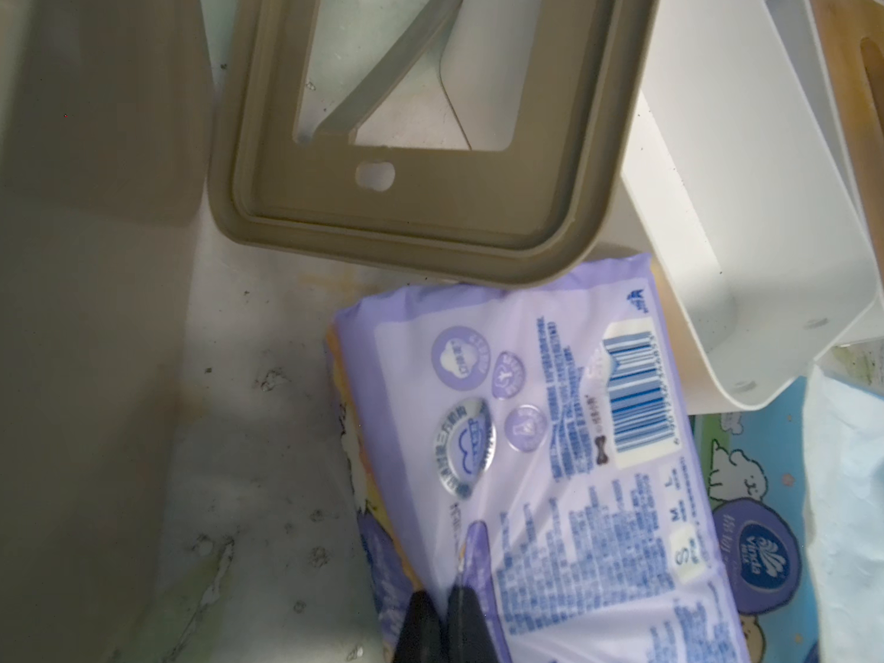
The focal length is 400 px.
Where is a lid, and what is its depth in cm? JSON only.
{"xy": [495, 212], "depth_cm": 9.6}
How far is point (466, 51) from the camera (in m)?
0.142
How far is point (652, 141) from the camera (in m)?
0.215
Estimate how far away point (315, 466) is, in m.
0.134
